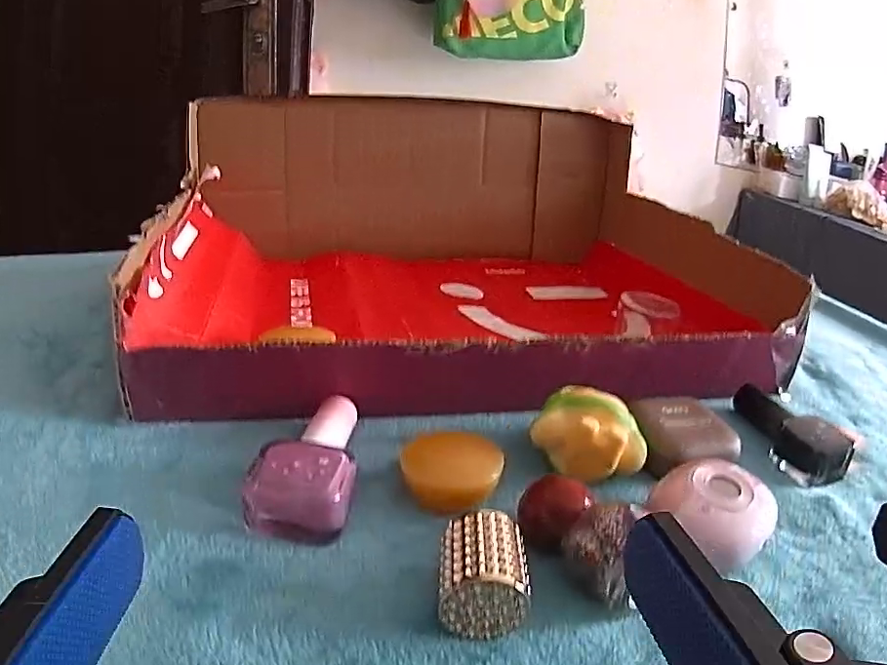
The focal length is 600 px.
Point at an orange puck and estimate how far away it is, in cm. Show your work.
Position in the image: (451, 471)
Endpoints: (400, 473), (502, 473)
Apparent size = 502 − 400 = 102 px
Actual size ≈ 3.6 cm
Distance from the camera = focal length × actual size / apparent size = 600 × 3.6 / 102 = 21.2 cm
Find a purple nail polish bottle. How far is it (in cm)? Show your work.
Position in the image: (302, 486)
Endpoints: (257, 454), (356, 476)
Apparent size = √((356 − 257)² + (476 − 454)²) = 101 px
Actual size ≈ 3.4 cm
Distance from the camera = focal length × actual size / apparent size = 600 × 3.4 / 101 = 20.2 cm
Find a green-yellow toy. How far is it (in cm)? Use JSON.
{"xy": [585, 432], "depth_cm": 20.9}
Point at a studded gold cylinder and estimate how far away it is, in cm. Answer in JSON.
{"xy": [483, 573], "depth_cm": 14.7}
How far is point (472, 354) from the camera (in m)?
0.25
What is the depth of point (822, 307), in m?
0.47
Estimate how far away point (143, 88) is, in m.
0.99
